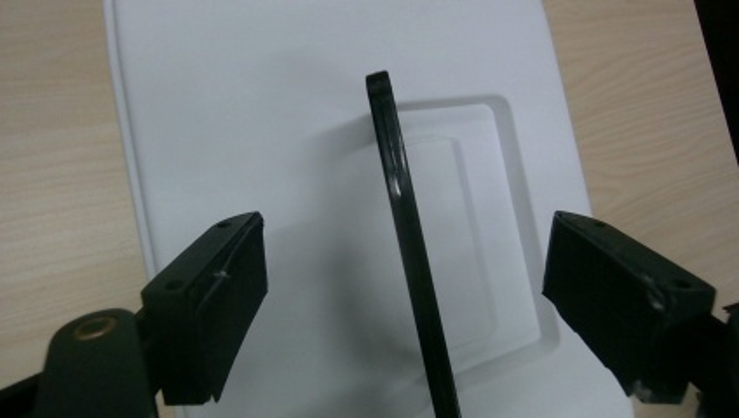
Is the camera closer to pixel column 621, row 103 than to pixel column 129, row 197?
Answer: No.
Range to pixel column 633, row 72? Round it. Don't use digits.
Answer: Fifteen inches.
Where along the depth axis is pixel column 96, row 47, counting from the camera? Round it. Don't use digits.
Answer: Nine inches.
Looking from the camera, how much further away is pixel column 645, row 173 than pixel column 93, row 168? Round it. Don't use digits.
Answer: Six inches.
